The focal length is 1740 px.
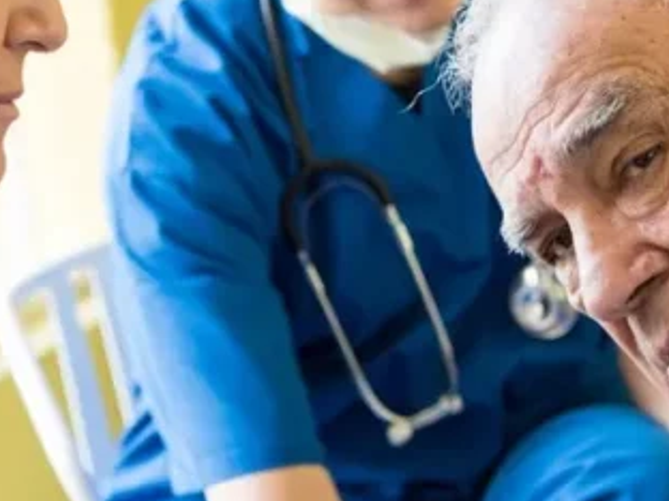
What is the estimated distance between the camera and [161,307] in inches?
63.4

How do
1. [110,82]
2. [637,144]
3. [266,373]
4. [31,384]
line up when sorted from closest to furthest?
[637,144], [266,373], [31,384], [110,82]

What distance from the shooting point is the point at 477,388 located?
1761 mm

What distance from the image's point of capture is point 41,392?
1.88m

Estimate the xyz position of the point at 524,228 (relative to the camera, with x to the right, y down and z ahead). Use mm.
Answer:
(126, -15, 1150)

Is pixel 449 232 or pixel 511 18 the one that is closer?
pixel 511 18

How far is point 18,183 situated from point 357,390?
1204 millimetres

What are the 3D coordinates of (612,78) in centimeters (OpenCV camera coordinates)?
(17, -10, 105)

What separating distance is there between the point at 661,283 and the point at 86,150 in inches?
70.9

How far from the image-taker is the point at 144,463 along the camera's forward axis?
1.87 metres

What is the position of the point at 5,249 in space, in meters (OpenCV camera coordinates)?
(-0.53, 0.00, 2.82)

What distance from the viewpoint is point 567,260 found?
3.84 ft

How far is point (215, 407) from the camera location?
5.20 feet

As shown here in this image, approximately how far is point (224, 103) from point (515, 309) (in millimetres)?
365

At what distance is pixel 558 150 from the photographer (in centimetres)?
108

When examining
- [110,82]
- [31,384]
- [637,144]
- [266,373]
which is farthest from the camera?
[110,82]

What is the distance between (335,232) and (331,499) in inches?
11.2

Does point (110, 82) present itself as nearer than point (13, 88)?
No

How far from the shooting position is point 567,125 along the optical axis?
1.07m

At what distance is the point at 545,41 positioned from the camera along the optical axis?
1077 mm

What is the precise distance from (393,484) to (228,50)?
0.47 meters

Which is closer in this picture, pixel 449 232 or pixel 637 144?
pixel 637 144

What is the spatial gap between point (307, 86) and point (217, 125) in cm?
11
